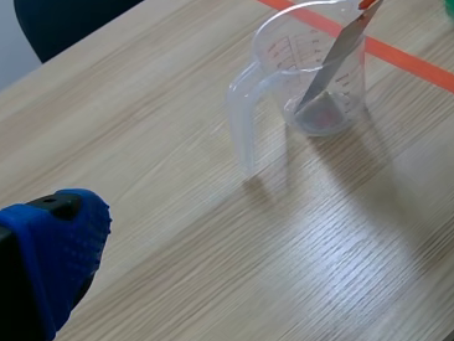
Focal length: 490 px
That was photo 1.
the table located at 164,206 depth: 43.3 cm
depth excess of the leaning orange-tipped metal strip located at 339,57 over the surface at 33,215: 26.3 cm
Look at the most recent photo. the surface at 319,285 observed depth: 33.7 cm
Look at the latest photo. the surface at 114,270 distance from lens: 40.4 cm
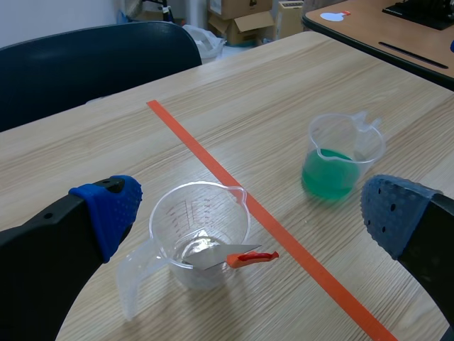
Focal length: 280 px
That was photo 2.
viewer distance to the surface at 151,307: 28.6 cm
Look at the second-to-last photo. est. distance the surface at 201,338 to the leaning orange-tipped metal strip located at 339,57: 22.4 cm
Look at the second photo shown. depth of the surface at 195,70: 60.7 cm
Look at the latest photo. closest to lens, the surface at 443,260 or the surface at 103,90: The surface at 443,260
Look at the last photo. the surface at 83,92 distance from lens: 57.9 cm
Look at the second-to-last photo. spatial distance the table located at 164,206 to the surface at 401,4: 33.2 cm
